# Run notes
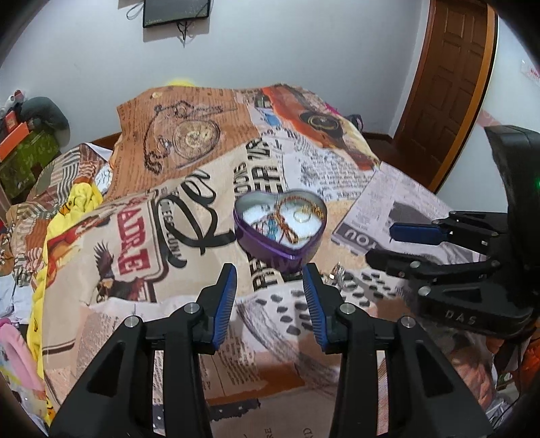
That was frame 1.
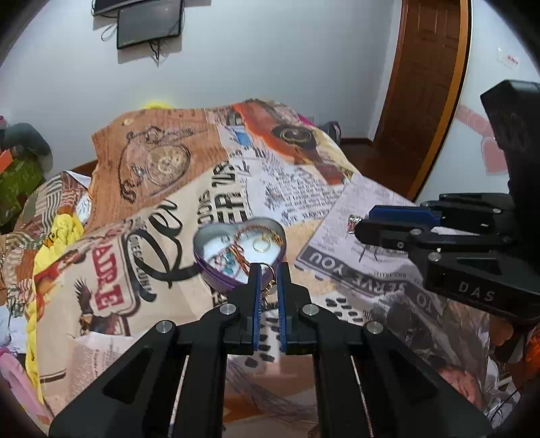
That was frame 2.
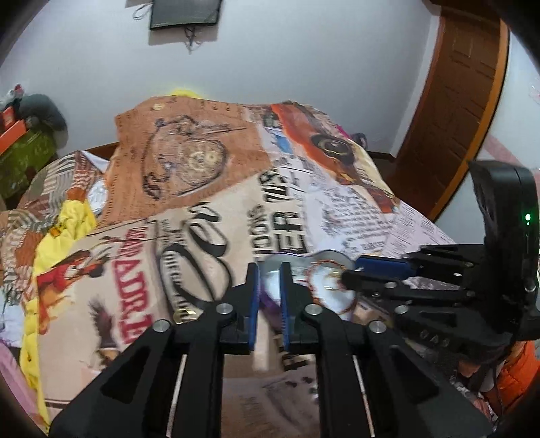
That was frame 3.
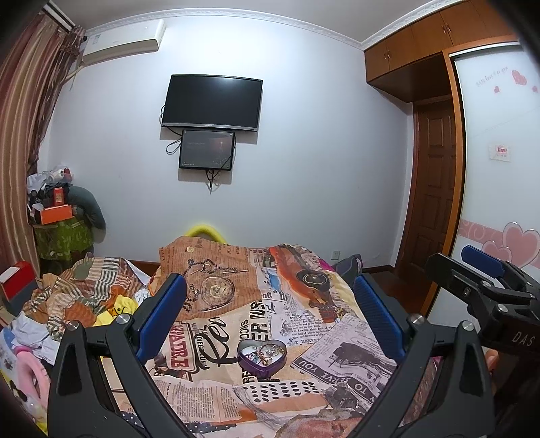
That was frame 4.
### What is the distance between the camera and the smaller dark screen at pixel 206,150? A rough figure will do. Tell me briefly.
1.39 metres or so.

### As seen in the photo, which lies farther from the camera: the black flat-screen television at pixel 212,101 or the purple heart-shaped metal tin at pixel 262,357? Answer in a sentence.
The black flat-screen television lies farther out.

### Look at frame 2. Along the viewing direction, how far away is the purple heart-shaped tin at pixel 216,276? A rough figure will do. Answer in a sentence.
The depth is 0.18 metres.

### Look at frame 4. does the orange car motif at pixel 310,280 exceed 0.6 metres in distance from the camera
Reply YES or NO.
YES

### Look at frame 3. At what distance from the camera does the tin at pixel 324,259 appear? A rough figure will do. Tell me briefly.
Somewhere near 0.21 metres.

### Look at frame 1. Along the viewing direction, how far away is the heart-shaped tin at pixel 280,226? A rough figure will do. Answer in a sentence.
I'd say 0.21 metres.

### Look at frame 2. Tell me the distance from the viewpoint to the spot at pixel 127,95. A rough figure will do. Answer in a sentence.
It's about 0.90 metres away.

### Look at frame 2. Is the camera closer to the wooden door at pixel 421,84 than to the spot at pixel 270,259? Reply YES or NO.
NO

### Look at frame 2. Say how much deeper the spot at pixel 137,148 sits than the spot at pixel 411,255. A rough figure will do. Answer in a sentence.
That's about 0.35 metres.

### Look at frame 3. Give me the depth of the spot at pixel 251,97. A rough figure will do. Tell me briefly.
Roughly 1.21 metres from the viewpoint.

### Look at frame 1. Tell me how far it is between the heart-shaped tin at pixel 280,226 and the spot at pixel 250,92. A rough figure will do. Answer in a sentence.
I get 0.72 metres.

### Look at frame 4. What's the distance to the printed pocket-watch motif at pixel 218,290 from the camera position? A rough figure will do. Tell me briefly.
About 0.72 metres.

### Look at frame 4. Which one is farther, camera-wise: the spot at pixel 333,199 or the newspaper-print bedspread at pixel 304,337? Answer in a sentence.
That would be the spot at pixel 333,199.

